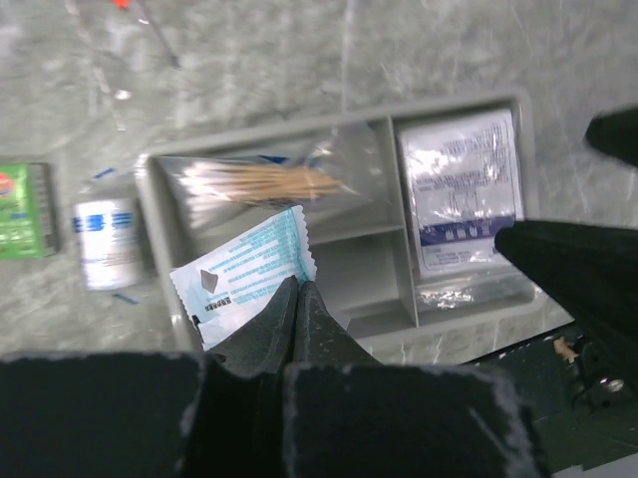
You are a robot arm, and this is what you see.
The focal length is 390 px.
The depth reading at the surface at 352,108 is 25.7 centimeters.
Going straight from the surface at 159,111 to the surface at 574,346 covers 34.4 centimeters.
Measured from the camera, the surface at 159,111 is 24.6 centimeters away.
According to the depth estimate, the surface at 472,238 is 24.2 centimeters from the camera.
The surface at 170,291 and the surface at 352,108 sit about 16.3 centimeters from each other.
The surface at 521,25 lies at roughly 25.9 centimeters from the camera.
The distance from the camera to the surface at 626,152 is 13.3 centimeters.
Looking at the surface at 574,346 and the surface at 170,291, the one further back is the surface at 574,346.
